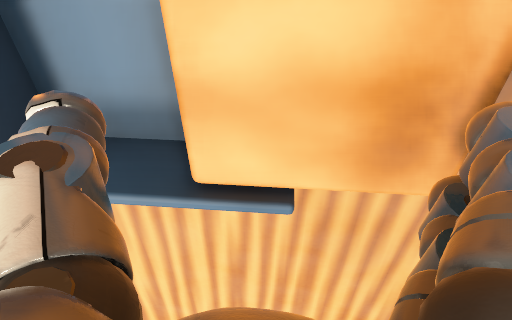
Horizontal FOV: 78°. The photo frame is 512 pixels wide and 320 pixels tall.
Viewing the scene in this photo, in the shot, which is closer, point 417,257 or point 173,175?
point 173,175

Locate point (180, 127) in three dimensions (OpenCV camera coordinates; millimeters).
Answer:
(-47, -20, 197)

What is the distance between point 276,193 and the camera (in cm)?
16.6

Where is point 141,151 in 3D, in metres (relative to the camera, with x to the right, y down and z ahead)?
(-0.070, -0.005, 0.195)

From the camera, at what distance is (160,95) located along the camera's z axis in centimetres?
18.4

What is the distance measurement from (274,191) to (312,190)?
0.067 m

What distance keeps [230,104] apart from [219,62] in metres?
0.018

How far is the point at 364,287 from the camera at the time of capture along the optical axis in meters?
0.301

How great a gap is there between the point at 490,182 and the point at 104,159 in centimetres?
10.0

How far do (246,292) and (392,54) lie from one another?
280 mm

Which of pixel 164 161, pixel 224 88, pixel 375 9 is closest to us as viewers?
pixel 375 9

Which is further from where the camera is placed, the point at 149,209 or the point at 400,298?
the point at 149,209

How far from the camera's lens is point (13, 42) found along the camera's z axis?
17.1cm

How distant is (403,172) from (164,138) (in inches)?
5.51

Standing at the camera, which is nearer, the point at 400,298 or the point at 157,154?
the point at 400,298

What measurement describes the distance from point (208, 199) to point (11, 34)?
0.446ft

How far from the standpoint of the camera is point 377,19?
10.8 cm

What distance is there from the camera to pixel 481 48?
0.111 meters

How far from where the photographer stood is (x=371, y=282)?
0.294 meters

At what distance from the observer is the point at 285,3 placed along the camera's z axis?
0.352ft

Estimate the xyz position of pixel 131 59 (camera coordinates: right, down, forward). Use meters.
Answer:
(-0.067, -0.054, 0.171)

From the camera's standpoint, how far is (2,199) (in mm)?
66

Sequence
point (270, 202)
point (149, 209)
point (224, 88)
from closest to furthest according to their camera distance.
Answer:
point (224, 88) < point (270, 202) < point (149, 209)
